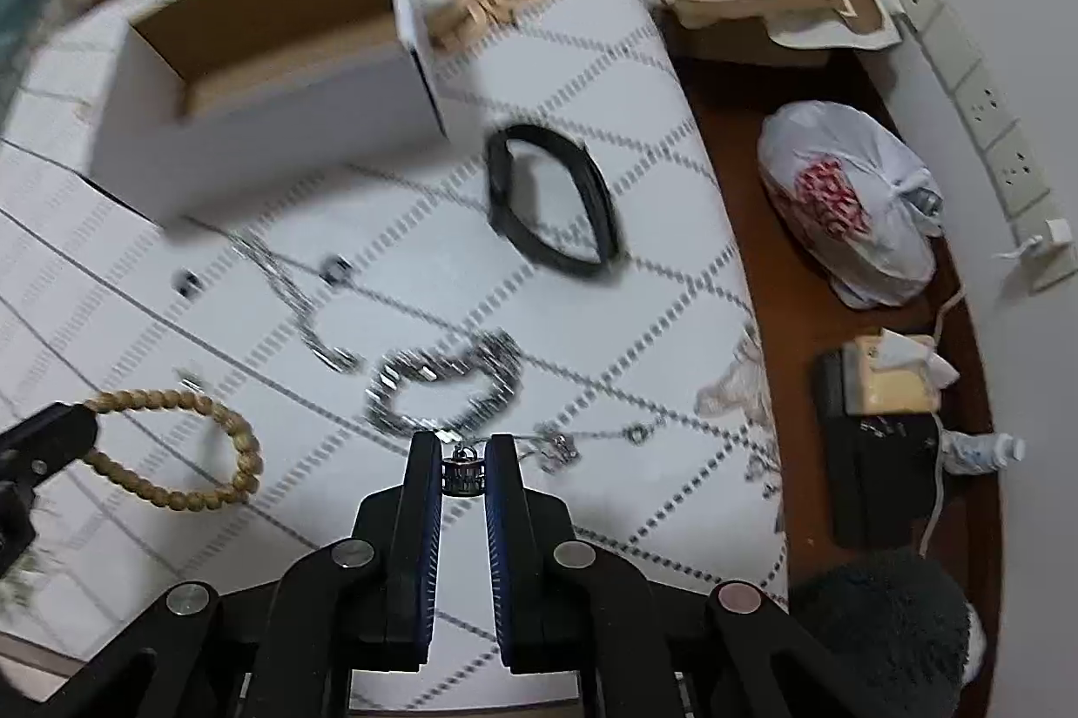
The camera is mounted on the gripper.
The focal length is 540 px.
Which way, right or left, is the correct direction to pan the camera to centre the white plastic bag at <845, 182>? right
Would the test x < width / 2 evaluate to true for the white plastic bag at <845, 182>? no
